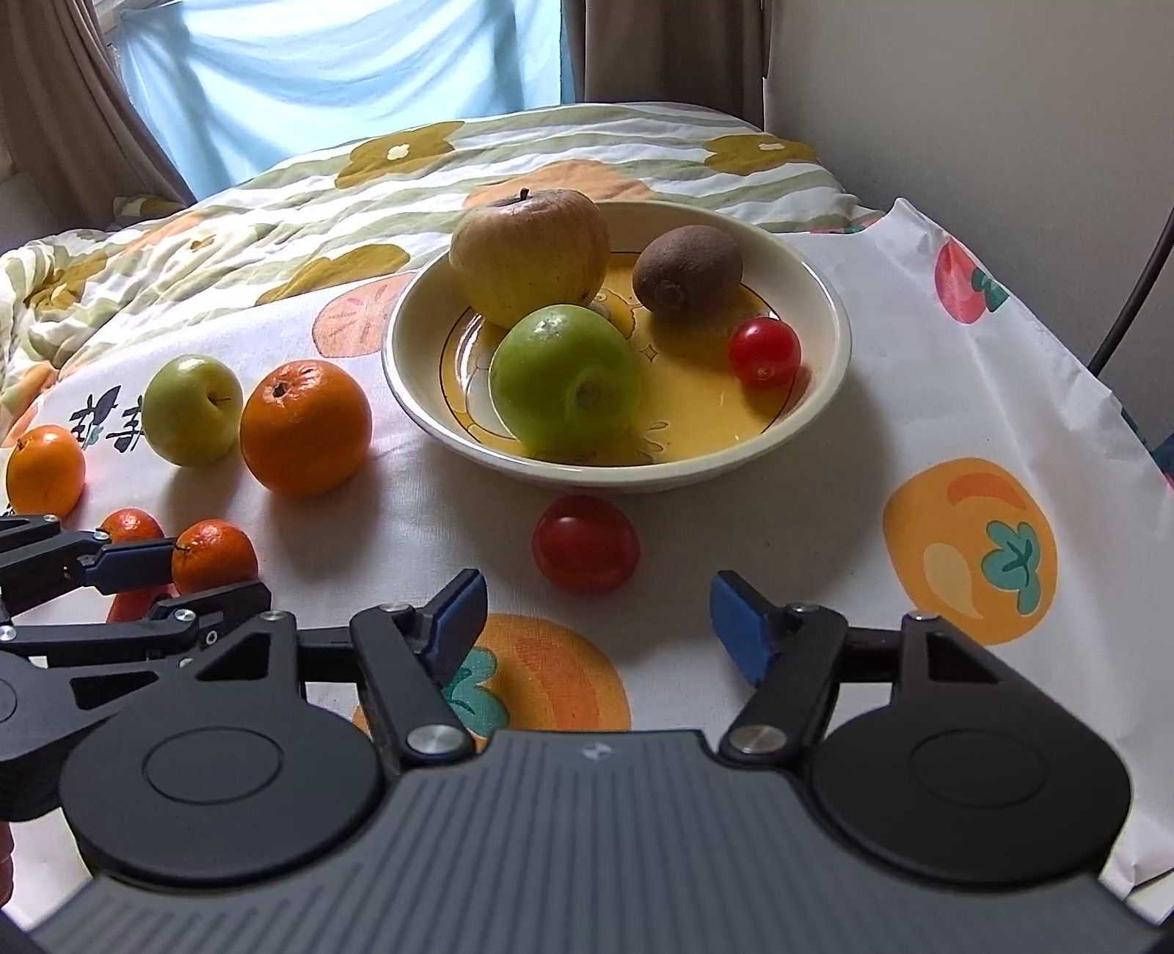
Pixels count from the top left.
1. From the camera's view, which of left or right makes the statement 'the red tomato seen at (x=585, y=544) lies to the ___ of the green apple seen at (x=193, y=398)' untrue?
left
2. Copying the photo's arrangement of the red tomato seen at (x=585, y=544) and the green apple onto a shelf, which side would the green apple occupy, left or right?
left
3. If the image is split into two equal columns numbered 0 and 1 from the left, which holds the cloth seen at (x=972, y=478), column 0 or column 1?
column 1
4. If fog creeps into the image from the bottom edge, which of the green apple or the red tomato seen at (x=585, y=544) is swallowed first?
the red tomato
